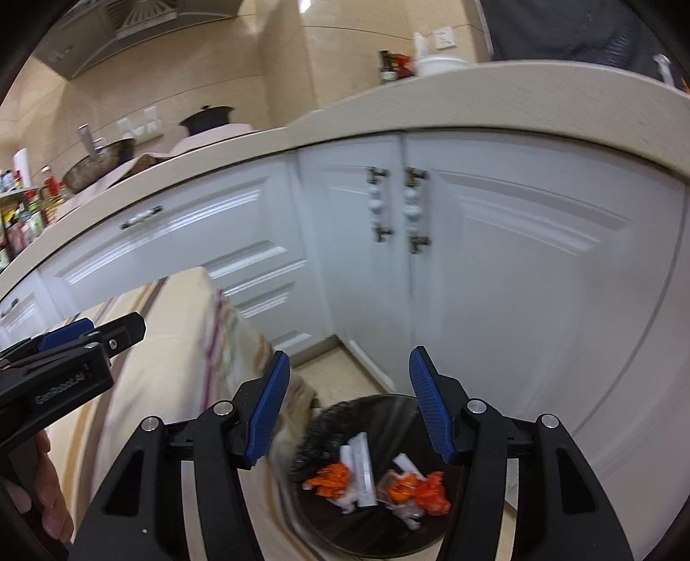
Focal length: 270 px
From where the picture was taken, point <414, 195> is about 30.6 cm away.
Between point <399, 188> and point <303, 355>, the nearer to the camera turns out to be point <399, 188>.
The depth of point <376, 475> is 35.8 cm.
